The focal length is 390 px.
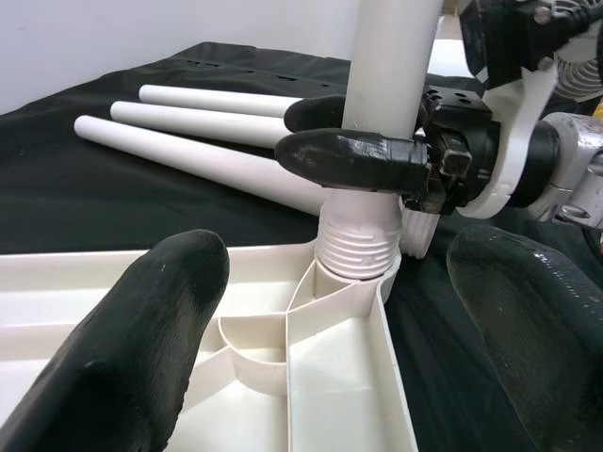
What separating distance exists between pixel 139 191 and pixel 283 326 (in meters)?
0.21

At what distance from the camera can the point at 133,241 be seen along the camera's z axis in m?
0.29

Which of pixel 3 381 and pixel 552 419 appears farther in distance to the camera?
pixel 3 381

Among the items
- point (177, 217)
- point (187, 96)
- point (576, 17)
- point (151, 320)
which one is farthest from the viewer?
point (187, 96)

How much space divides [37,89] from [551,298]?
58.4 centimetres

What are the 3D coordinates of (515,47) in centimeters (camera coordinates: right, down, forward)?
(8.4, -7.2, 15.3)

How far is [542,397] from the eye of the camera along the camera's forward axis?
0.07 metres

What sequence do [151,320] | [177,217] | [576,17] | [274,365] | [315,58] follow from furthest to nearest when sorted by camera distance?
[315,58] > [177,217] > [274,365] > [576,17] > [151,320]

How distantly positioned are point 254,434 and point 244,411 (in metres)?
0.01

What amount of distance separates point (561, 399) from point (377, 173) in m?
0.11

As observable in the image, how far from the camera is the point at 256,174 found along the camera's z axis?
0.31 m

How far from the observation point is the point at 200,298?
0.08 metres

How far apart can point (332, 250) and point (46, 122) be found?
1.315 feet

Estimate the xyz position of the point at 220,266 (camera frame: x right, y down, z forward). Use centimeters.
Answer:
(-2.1, 1.0, 9.4)

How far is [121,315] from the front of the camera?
0.06 m

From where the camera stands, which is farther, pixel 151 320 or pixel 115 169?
pixel 115 169

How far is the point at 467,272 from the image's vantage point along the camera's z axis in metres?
0.09

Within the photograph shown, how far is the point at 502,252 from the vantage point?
0.08m

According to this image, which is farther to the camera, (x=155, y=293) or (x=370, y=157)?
(x=370, y=157)

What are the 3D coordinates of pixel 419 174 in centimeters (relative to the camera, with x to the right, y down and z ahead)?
(4.9, -2.2, 16.4)

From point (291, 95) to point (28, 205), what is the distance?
1.009 feet

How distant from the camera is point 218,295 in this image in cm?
9.4

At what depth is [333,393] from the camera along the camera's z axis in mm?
192
